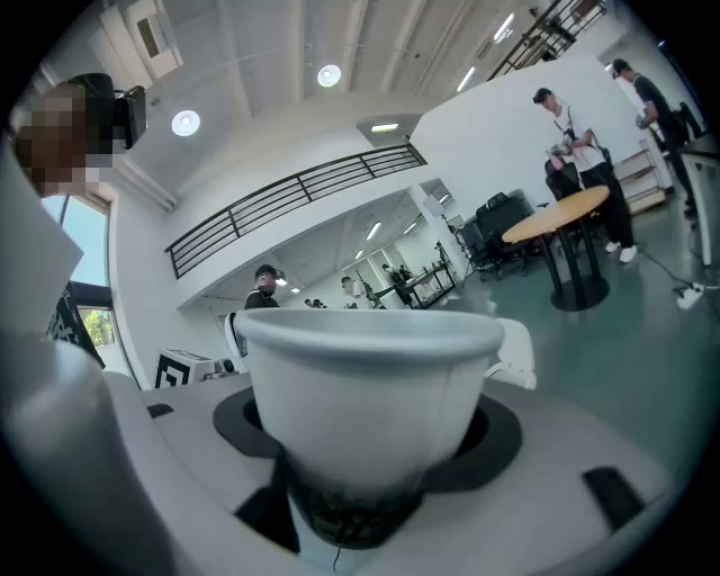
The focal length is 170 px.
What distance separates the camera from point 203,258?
8.192ft

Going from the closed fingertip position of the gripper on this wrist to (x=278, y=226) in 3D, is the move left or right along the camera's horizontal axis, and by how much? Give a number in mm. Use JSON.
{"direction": "left", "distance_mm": 1415}

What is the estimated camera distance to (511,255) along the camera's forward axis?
2323mm

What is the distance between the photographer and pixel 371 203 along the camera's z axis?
318.2cm

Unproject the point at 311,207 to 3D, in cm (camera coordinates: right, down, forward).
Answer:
(-89.3, -140.8, 282.4)

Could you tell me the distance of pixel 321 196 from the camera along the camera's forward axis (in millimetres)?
3107

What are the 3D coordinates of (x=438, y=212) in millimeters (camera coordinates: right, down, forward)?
(1380, -1330, 2761)

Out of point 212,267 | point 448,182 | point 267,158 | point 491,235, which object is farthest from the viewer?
point 448,182

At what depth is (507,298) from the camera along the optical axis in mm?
1645

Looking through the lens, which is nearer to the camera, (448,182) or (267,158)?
(267,158)

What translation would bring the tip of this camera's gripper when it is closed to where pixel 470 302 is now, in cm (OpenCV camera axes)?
(160.1, 17.7, 211.9)

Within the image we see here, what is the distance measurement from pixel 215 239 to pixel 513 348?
13.271 feet

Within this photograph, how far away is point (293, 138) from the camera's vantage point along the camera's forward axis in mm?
3042

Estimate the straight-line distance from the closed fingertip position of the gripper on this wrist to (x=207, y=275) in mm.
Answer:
3489

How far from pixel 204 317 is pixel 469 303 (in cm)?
498.1

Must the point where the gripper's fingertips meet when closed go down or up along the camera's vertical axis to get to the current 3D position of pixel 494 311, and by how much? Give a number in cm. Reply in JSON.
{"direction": "down", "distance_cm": 22.9}

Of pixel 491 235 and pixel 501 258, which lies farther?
pixel 501 258

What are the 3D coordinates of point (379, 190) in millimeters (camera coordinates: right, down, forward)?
(374, -1922, 3154)

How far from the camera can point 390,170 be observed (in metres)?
3.53

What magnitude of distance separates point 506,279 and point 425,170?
3.10 m

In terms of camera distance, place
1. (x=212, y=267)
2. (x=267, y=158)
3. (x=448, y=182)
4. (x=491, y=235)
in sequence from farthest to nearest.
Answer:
1. (x=448, y=182)
2. (x=267, y=158)
3. (x=212, y=267)
4. (x=491, y=235)

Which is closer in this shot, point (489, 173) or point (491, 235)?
point (491, 235)

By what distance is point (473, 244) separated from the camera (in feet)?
8.76

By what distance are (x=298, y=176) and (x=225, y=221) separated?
1.67 meters

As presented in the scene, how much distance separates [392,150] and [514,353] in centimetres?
480.1

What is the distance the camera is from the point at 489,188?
8.374 feet

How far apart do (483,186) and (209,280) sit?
5361mm
